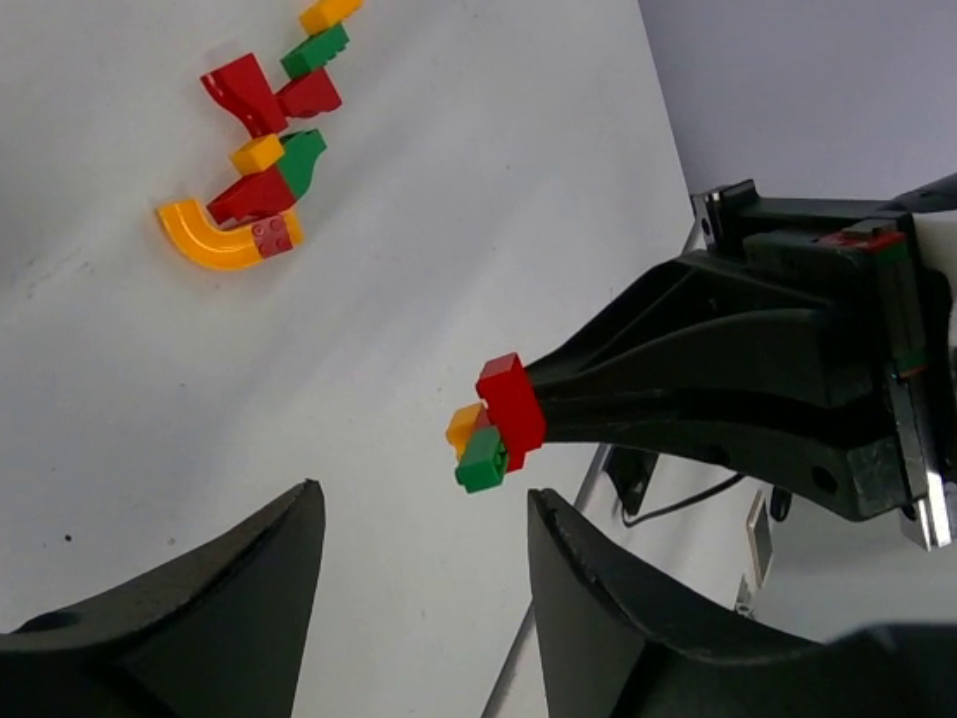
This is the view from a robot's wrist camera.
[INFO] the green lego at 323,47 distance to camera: 30.7 centimeters
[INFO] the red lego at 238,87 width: 2.0 centimeters
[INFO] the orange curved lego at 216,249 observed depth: 27.2 centimeters
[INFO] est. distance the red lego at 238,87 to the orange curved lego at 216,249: 6.8 centimeters
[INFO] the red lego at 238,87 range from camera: 27.5 centimeters
